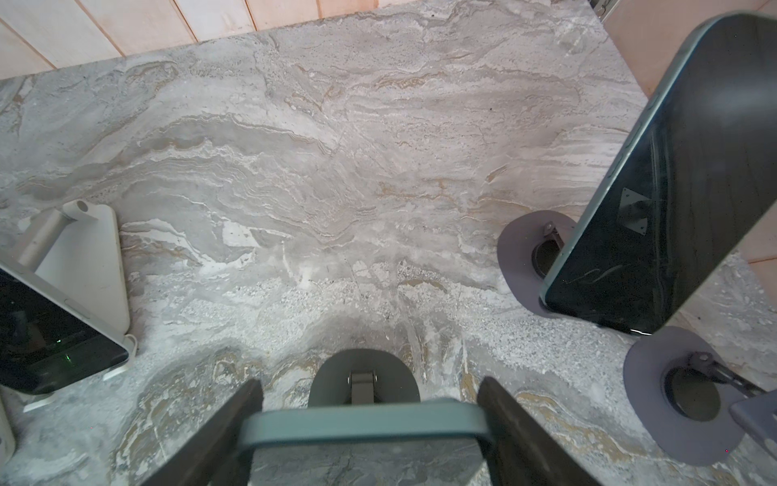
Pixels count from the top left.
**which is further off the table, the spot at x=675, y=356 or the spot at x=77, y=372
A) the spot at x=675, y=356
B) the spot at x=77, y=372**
B)

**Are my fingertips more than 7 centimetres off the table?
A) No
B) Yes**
B)

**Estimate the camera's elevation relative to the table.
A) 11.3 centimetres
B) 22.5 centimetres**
B)

